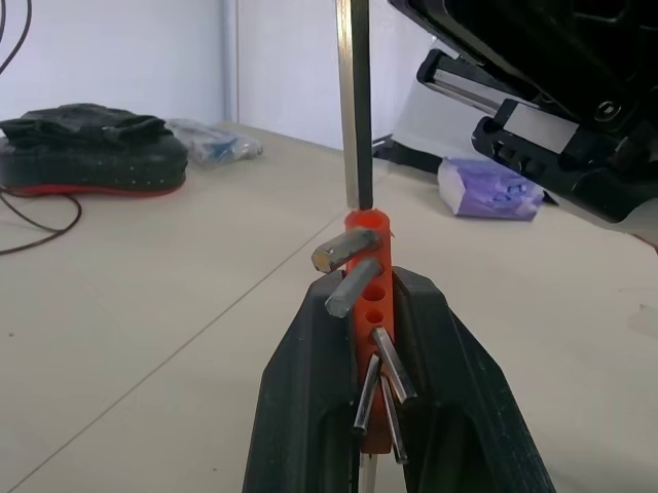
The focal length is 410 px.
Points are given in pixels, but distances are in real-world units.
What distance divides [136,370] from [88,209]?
0.287m

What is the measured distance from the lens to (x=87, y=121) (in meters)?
0.500

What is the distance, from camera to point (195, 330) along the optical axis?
32.3 cm

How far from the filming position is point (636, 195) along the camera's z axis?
93 millimetres

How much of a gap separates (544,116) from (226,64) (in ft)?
3.487

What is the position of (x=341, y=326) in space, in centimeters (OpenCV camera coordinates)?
(0.2, 1.4, 7.1)

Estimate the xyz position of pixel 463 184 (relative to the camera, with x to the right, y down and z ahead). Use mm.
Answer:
(174, -82, 526)

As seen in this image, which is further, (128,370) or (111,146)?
(111,146)

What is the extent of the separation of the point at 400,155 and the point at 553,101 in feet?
2.169

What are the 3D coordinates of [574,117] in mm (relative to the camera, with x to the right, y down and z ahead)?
(54, -29, 88)

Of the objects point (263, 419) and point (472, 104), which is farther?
point (472, 104)

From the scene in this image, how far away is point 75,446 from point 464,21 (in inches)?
11.10

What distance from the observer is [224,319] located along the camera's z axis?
33.6 cm

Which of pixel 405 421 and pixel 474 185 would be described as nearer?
pixel 405 421

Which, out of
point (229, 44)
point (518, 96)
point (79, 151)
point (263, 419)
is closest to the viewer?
point (263, 419)

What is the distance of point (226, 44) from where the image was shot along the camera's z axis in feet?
3.266

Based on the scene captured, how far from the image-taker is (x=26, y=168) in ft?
1.591

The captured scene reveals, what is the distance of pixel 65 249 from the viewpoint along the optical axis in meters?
0.404

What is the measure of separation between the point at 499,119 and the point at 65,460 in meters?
0.274

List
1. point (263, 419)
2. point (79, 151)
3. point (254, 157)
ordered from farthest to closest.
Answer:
point (254, 157) > point (79, 151) > point (263, 419)

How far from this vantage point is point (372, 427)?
6.8 centimetres

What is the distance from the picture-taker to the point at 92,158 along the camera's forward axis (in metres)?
0.493

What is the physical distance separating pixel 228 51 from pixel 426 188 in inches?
26.85
